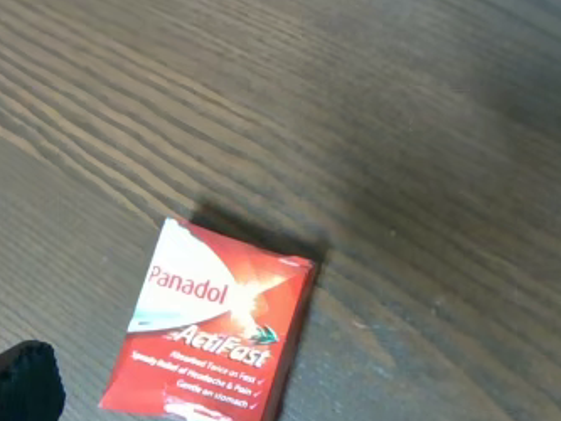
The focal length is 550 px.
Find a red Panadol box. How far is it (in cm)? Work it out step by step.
Position in the image: (206, 356)
Edge pixels: (184, 420), (238, 241)
Size in the image = sqrt((238 - 184)^2 + (420 - 241)^2) = 187 px
True size ≈ 7.7 cm
Distance = focal length * true size / size in the image = 550 * 7.7 / 187 = 22.6 cm
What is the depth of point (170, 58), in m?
0.316
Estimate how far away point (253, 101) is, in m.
0.304
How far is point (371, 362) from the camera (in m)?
0.256
